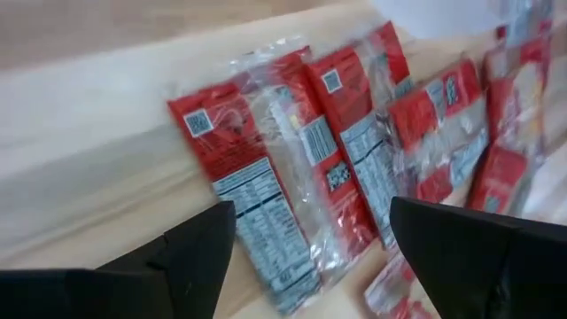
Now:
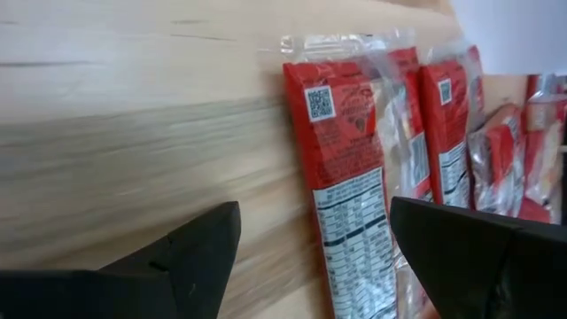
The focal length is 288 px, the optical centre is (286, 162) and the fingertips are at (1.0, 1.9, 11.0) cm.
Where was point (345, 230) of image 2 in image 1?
[244, 207]
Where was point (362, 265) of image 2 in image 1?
[266, 230]
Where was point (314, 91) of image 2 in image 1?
[191, 116]
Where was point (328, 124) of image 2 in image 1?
[208, 136]
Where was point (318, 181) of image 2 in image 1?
[213, 176]
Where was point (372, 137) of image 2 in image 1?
[252, 137]
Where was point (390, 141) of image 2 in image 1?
[273, 135]
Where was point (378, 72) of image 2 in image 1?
[256, 83]
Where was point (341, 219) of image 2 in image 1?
[238, 200]
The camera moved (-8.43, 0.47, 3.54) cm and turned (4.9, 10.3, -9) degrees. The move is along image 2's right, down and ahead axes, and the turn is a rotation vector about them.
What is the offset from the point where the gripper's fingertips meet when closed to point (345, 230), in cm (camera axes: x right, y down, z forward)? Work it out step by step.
Same point in image 1: (244, 207)
Lens distortion: small
With the camera's turn undone = (244, 207) rotated by (-4.9, -10.3, 9) degrees = (179, 223)
Parallax in x = 179 - 345 = -166 px
Pixels from centre = 179 - 286 = -107 px
Depth = (focal length × move right - pixels from centre × move ahead) / parallax = (288 × (-8.43) - (-107) × 3.54) / (-166) = (-2427.84 - (-378.78)) / (-166) = -2049.06 / (-166) = 12.3 cm
Right of the camera = (x - centre x) × depth / focal length = (345 - 286) × 12.3 / 288 = 2.5 cm
Down from the camera = (y - centre y) × depth / focal length = (230 - 162) × 12.3 / 288 = 2.9 cm
From the fingertips = (right, down, depth) - fingertips = (2.5, 2.9, 12.3) - (1.0, 1.9, 11.0) = (1.5, 1.0, 1.3) cm
Between the fingers? maybe
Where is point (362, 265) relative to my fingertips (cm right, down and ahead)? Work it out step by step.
Same point in image 1: (266, 230)
Lens distortion: small
With the camera's turn undone = (266, 230) rotated by (-4.9, -10.3, 9) degrees = (199, 251)
Parallax in x = 199 - 362 = -163 px
Pixels from centre = 199 - 286 = -87 px
Depth = (focal length × move right - pixels from centre × move ahead) / parallax = (288 × (-8.43) - (-87) × 3.54) / (-163) = (-2427.84 - (-307.98)) / (-163) = -2119.86 / (-163) = 13.0 cm
Right of the camera = (x - centre x) × depth / focal length = (362 - 286) × 13.0 / 288 = 3.4 cm
Down from the camera = (y - centre y) × depth / focal length = (265 - 162) × 13.0 / 288 = 4.6 cm
From the fingertips = (right, down, depth) - fingertips = (3.4, 4.6, 13.0) - (1.0, 1.9, 11.0) = (2.4, 2.7, 2.0) cm
Between the fingers? no
